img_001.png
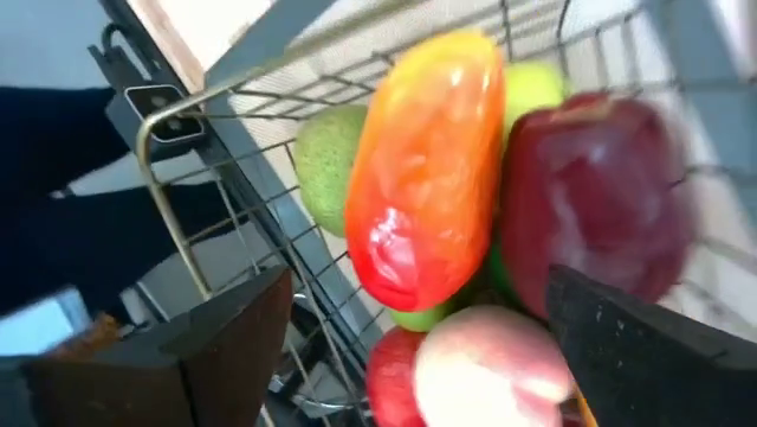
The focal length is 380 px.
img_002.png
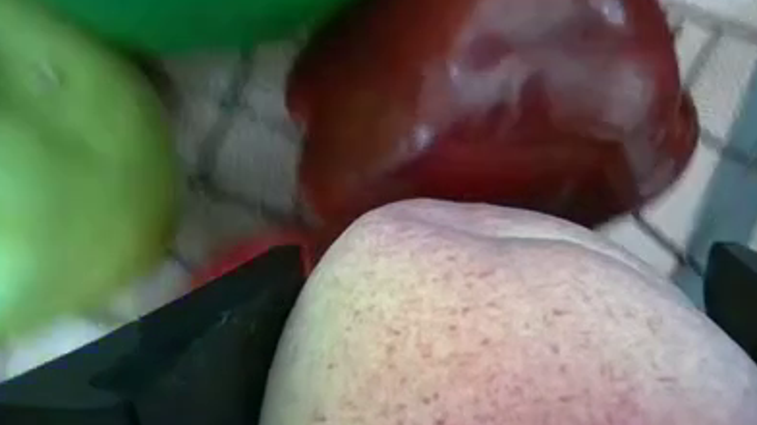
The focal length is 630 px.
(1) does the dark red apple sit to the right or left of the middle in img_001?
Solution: Right.
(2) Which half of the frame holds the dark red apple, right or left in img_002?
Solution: Right.
